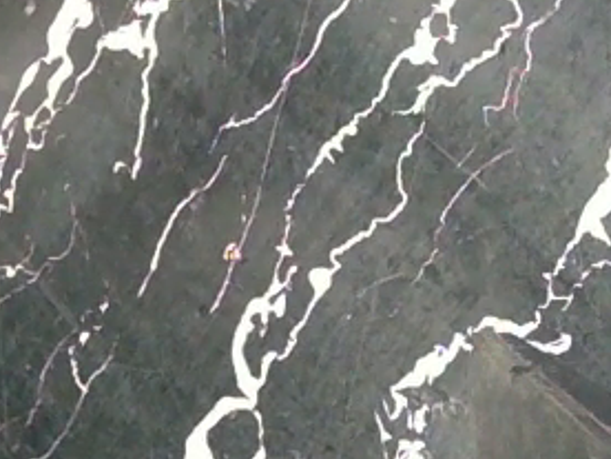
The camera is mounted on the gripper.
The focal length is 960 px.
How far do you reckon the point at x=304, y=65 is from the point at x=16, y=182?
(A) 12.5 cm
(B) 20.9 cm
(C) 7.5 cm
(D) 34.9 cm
A
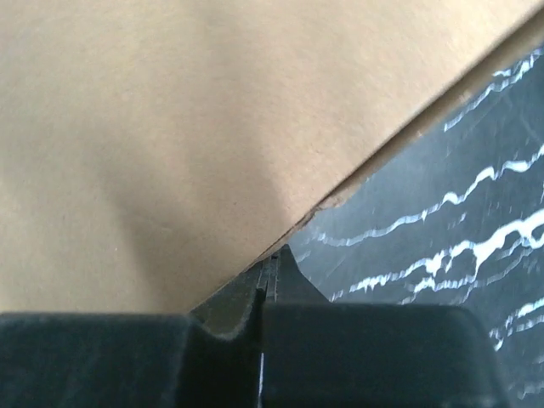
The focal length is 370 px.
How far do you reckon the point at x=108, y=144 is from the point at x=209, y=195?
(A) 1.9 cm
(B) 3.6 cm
B
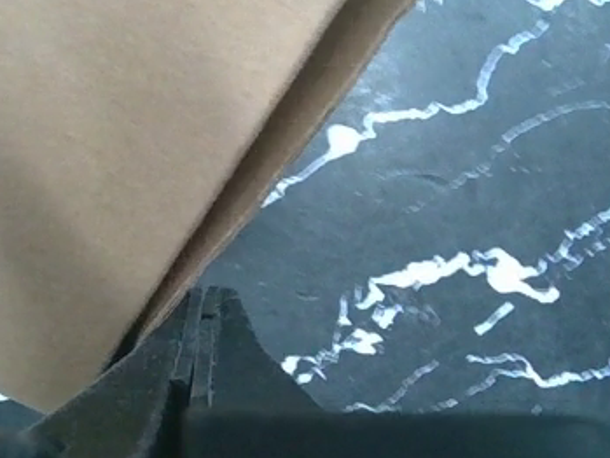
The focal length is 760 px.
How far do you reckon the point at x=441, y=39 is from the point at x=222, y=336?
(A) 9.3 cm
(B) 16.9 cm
A
